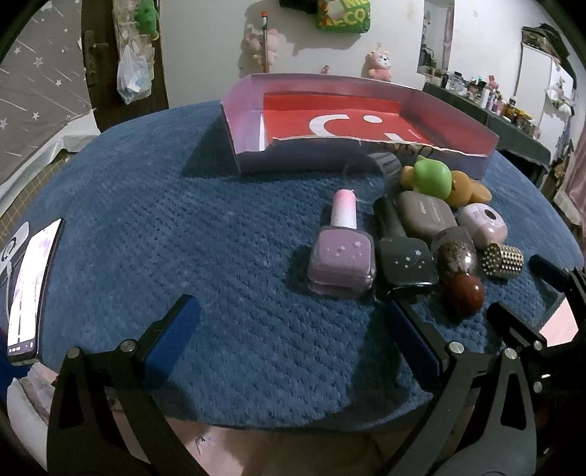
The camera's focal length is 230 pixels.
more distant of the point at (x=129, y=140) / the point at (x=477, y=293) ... point at (x=129, y=140)
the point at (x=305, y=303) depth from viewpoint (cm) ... 11.6
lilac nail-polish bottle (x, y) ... (x=342, y=253)
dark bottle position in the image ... (x=403, y=256)
